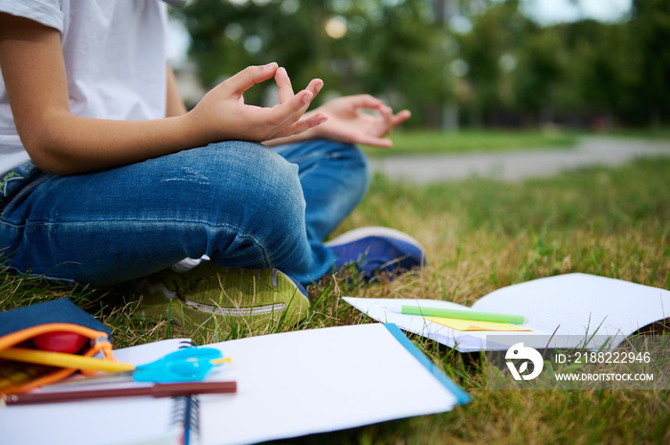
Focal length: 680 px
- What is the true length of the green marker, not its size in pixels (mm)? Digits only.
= 133
